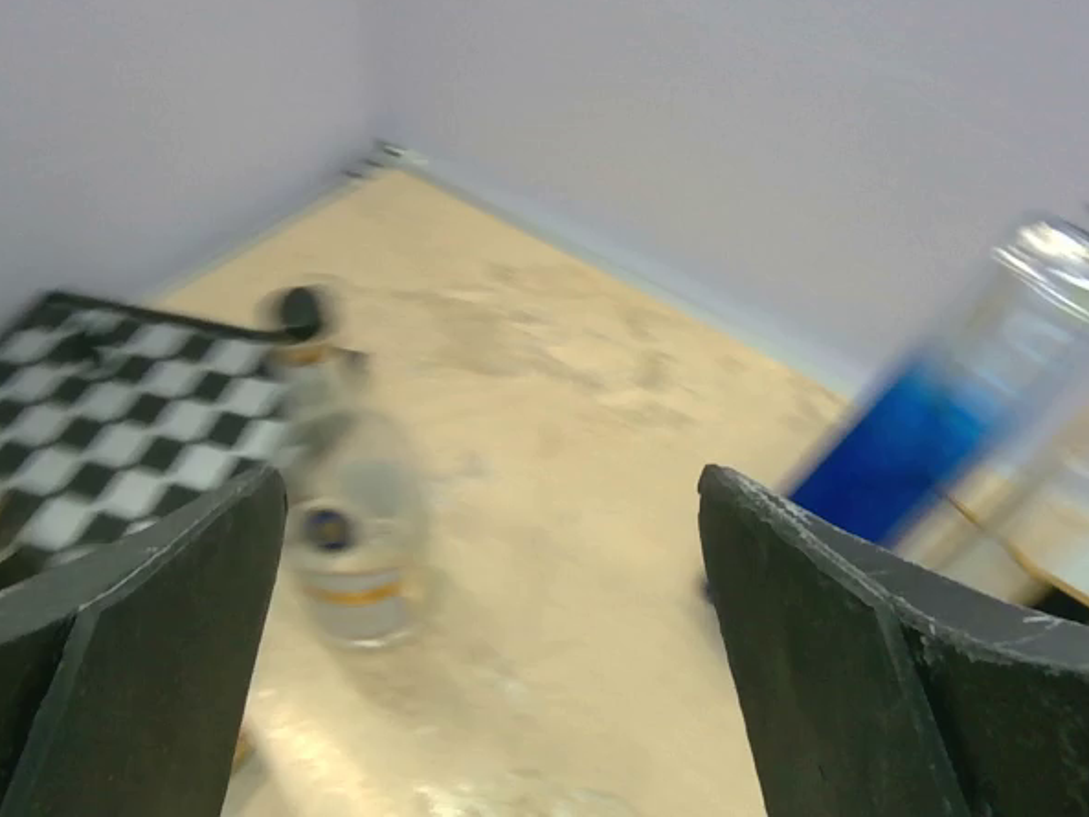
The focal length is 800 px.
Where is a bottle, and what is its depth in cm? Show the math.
Location: (1055, 302)
Opposite edges: (948, 307), (1042, 407)
Span in pixels = sqrt((1042 - 948)^2 + (407 - 307)^2) = 137 px
Physical span: about 6.6 cm
Distance from the camera = focal length * physical span / span in pixels = 800 * 6.6 / 137 = 38.5 cm
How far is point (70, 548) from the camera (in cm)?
53.0
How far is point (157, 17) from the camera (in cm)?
67.3
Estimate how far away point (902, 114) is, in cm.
52.4
